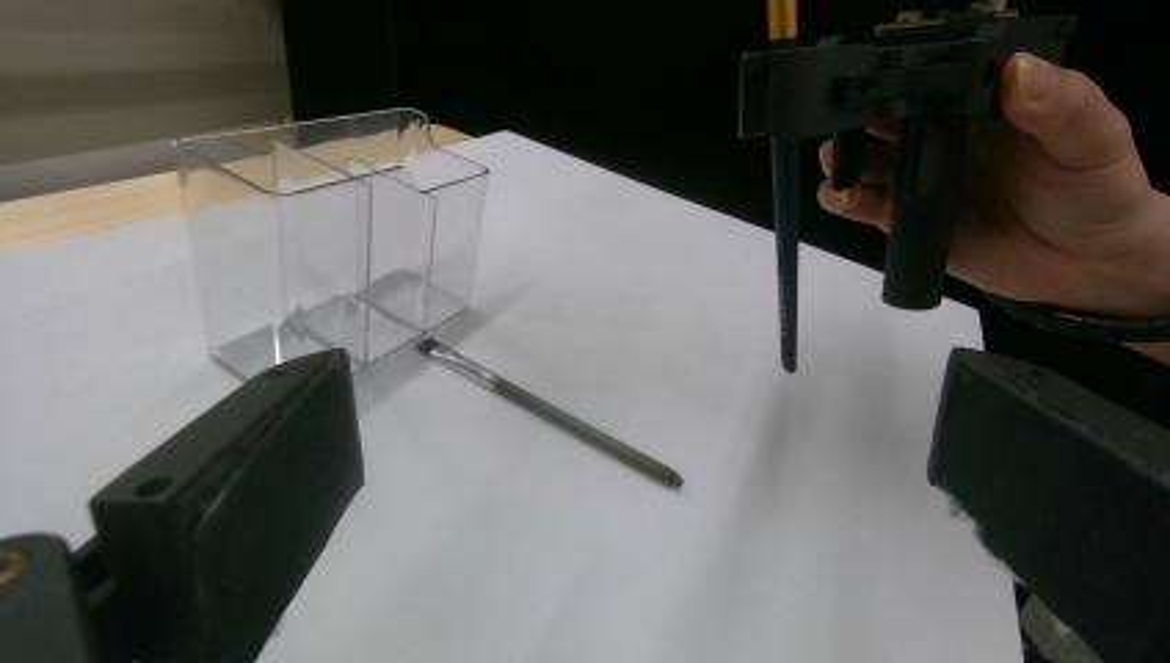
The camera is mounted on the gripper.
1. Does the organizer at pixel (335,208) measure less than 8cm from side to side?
no
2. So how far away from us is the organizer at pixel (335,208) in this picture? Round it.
It's 9in away.
